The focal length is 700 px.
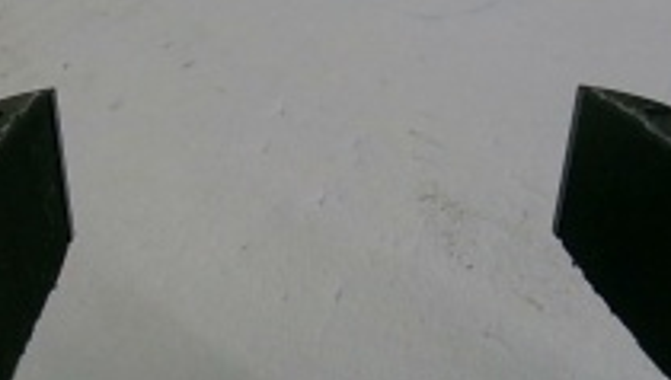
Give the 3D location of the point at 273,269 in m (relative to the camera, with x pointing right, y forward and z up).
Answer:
(-0.017, 0.185, -0.021)

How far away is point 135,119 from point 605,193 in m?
0.16

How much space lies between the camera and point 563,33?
27.5 centimetres

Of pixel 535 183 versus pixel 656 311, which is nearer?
pixel 656 311

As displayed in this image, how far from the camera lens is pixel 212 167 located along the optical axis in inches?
8.28

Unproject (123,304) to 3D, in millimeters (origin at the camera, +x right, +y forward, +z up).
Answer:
(-54, 173, -29)

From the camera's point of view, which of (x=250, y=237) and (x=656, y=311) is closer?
(x=656, y=311)

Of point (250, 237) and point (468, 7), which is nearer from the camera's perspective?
point (250, 237)

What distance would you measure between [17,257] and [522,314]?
130 millimetres

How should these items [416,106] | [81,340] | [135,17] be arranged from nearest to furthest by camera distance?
1. [81,340]
2. [416,106]
3. [135,17]

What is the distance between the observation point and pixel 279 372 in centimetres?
16.5

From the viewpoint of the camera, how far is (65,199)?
115mm

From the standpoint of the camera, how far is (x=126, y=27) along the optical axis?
26.1 centimetres

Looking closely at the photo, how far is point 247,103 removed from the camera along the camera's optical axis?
23.3 cm

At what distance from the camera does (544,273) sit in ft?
0.63

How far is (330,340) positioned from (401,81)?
108 mm

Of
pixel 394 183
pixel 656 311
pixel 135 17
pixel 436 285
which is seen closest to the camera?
pixel 656 311

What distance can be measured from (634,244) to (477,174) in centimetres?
11.8

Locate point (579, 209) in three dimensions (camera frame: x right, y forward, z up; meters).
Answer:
(0.038, 0.116, -0.003)

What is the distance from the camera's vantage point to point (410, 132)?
228mm

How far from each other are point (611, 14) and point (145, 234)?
20.6 centimetres

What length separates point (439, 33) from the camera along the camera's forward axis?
27.0cm

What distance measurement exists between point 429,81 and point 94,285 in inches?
5.31
